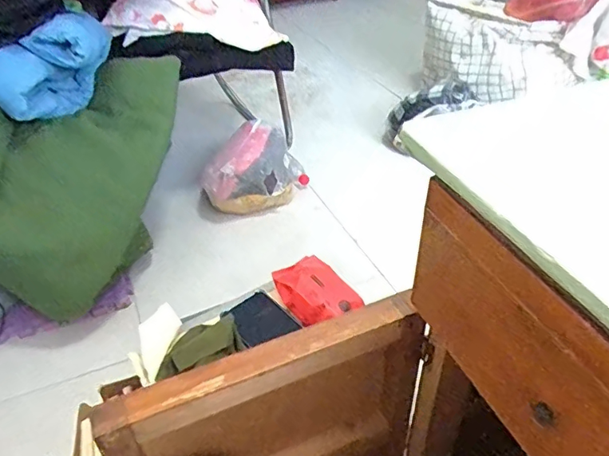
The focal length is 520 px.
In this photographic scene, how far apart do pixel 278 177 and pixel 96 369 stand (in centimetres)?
72.0

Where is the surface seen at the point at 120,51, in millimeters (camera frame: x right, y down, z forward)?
(-496, -475, 1380)

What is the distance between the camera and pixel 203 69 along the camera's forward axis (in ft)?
4.694

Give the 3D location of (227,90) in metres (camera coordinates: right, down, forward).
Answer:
(-0.321, -0.575, 2.155)

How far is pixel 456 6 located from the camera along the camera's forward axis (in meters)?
1.932

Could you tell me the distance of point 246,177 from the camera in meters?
1.464

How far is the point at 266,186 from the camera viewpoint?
151.4 cm

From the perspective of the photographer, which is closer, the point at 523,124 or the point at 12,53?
the point at 523,124

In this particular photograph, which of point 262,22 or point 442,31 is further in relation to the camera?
point 442,31

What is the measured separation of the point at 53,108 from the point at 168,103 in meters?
0.293

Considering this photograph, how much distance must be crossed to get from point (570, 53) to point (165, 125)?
52.85 inches

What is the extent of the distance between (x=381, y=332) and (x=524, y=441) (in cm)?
16.9

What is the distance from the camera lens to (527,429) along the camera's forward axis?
362 mm

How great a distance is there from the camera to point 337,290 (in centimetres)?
73.2

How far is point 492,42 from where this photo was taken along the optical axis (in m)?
1.757

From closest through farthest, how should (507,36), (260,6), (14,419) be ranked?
(14,419), (260,6), (507,36)

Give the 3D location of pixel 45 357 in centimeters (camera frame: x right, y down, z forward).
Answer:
(-58.9, 29.5, 116.5)

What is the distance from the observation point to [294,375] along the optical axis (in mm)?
490

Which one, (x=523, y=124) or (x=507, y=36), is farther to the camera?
(x=507, y=36)

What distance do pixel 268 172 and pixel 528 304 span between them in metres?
1.210

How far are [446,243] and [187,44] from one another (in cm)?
118.0

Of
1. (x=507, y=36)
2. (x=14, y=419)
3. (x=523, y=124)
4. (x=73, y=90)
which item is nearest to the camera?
(x=523, y=124)

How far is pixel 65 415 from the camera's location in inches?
44.80
